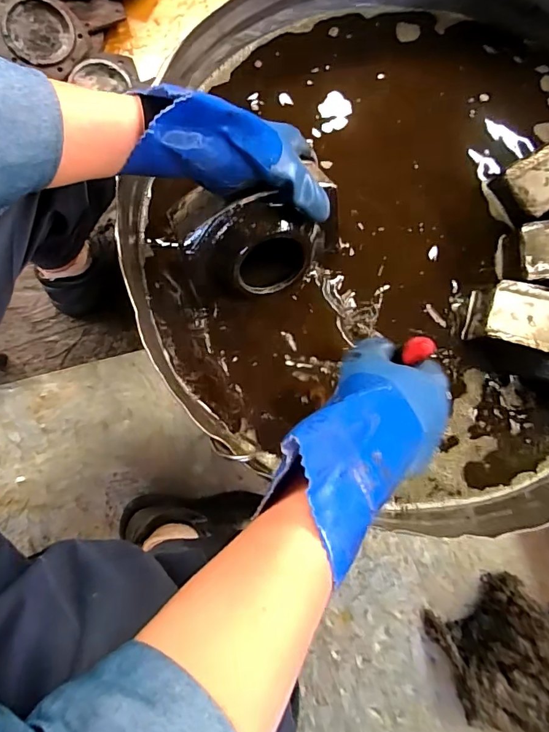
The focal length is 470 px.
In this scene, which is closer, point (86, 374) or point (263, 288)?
point (263, 288)

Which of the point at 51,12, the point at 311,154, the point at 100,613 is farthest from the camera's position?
the point at 51,12

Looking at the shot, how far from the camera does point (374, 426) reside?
318mm

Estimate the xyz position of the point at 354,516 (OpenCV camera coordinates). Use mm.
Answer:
(44, 83, 306)

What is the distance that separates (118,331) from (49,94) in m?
0.511

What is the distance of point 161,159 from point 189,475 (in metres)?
0.545

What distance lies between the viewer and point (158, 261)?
48.6 cm

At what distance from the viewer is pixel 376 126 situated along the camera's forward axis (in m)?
0.495

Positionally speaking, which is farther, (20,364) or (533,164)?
(20,364)

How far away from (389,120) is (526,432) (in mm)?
359

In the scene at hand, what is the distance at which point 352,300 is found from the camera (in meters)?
0.502

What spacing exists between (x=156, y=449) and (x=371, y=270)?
448 millimetres

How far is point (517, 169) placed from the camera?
457mm

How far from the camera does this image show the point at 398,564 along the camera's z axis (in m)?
0.780

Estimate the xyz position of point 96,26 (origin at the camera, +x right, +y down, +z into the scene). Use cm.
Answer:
(-33.6, -64.6, 74.2)

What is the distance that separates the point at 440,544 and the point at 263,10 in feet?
2.527

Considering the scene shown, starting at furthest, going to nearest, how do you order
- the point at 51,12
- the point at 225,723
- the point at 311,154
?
the point at 51,12, the point at 311,154, the point at 225,723

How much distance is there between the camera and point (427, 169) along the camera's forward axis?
49.9cm

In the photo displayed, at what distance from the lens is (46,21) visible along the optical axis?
2.159 feet

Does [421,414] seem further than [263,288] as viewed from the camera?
No

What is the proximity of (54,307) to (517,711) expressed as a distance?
0.885 m

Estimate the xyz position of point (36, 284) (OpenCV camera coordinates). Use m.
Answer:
(-0.420, -0.155, 0.757)

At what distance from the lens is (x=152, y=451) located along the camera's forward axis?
75.3 cm
